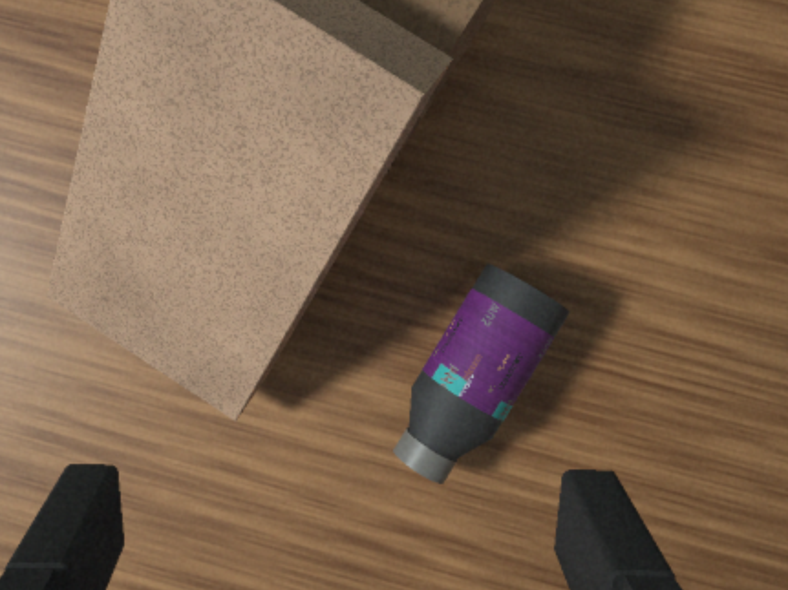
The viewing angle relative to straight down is 3 degrees.
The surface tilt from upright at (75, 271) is 50 degrees.
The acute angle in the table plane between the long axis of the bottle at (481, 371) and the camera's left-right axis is 59 degrees.
